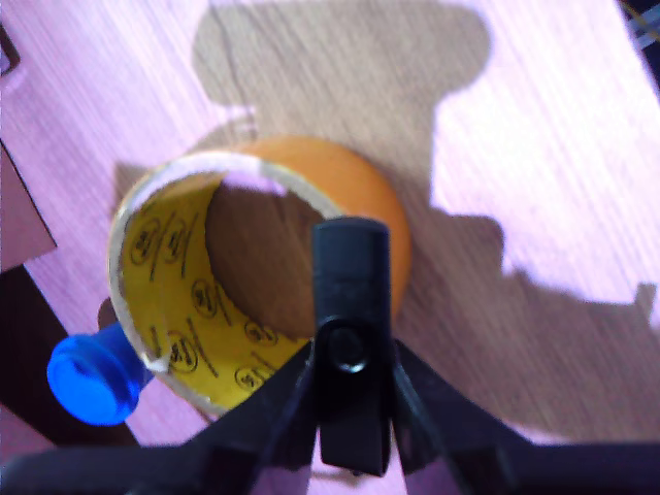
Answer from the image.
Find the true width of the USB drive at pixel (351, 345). Edge to edge, the USB drive at pixel (351, 345) spans 19 millimeters.
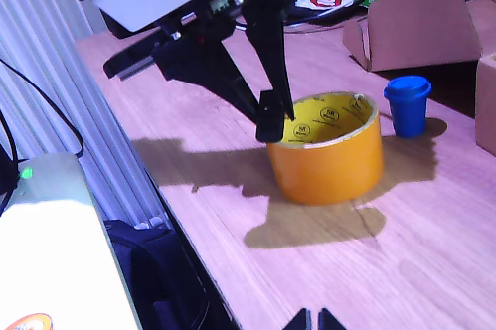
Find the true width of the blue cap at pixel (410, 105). Edge to edge, the blue cap at pixel (410, 105) spans 29 millimeters.
